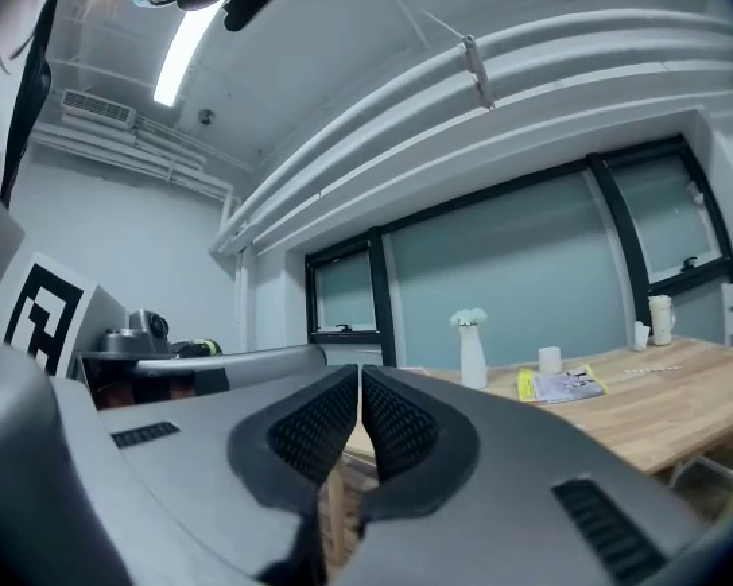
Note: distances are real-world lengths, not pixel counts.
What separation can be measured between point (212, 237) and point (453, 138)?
2777 millimetres

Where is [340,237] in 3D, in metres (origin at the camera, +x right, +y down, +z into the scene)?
(-0.236, -0.494, 1.762)

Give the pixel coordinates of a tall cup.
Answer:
[659, 318]

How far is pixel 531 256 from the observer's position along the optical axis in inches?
39.99

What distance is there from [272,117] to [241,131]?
46.3 centimetres

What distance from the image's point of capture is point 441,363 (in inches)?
52.49

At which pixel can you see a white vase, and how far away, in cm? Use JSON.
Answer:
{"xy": [469, 348], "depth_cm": 69.8}

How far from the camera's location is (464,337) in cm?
71.7

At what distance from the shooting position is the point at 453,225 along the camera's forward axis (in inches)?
51.71

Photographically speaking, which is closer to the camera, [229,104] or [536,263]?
[536,263]

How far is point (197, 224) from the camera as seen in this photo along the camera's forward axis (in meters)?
1.991

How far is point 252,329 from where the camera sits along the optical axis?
7.062ft

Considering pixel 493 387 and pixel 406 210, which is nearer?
pixel 493 387

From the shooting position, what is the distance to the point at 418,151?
3.434ft

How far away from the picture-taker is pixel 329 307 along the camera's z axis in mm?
1985

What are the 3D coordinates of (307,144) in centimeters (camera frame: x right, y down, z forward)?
(-33.2, -82.6, 93.8)

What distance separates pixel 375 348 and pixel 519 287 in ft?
3.610

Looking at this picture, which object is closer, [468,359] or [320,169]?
[468,359]

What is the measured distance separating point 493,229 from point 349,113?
1096 mm
